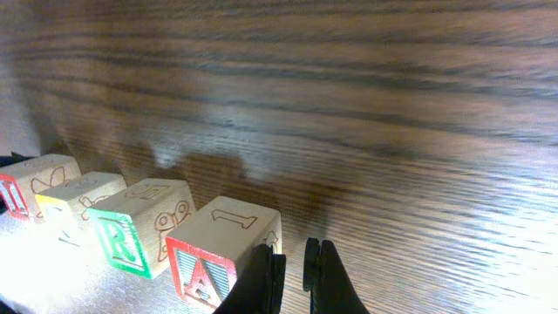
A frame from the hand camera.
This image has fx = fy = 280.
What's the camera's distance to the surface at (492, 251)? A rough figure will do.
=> approx. 8 centimeters
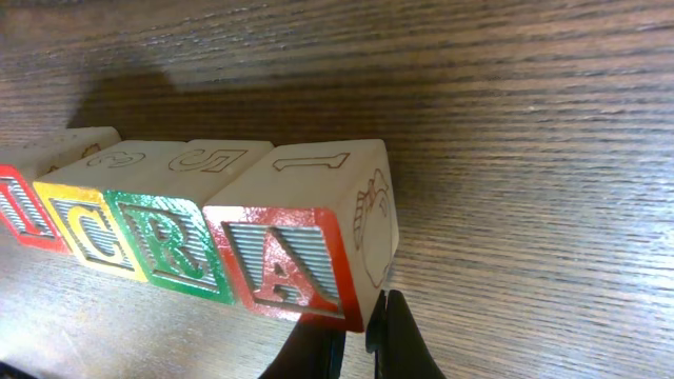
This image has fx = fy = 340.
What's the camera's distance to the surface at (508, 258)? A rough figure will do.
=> approx. 8 centimeters
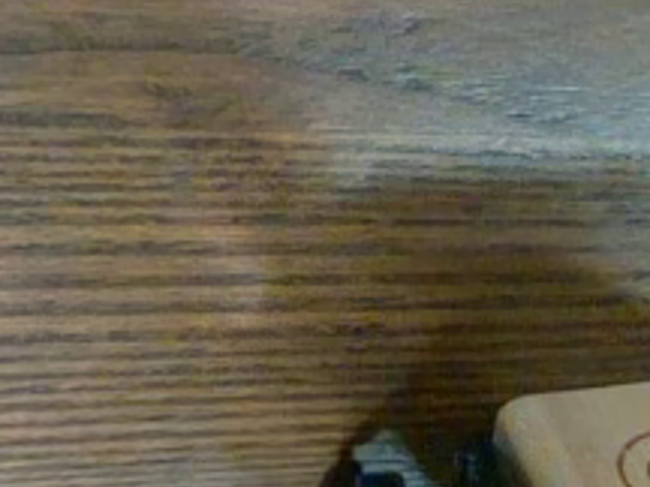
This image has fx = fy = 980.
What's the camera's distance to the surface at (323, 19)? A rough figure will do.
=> approx. 8 centimeters
